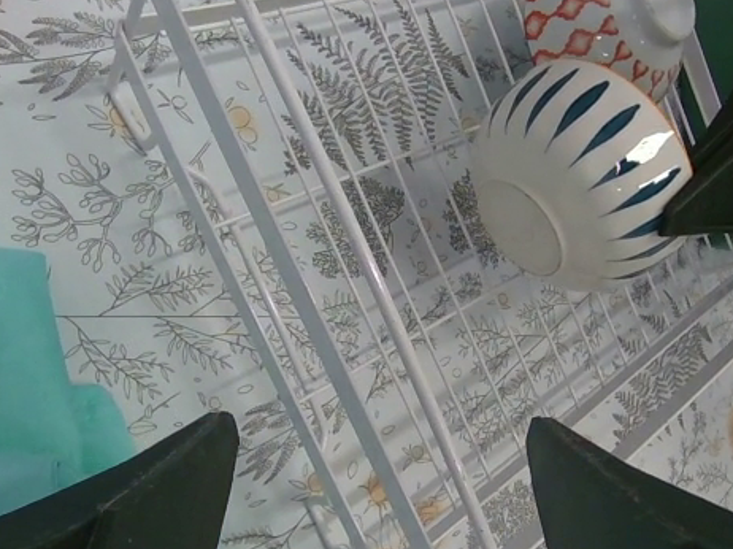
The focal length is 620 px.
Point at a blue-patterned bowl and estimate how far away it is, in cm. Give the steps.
Location: (573, 175)
Endpoints: (500, 100), (661, 260)
Apparent size = sqrt((661 - 500)^2 + (260 - 100)^2) = 227 px
True size: about 9.9 cm
Distance = focal length * true size / apparent size = 620 * 9.9 / 227 = 27.0 cm
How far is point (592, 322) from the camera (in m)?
0.445
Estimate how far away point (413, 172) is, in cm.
37.6
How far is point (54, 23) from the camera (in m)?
0.281
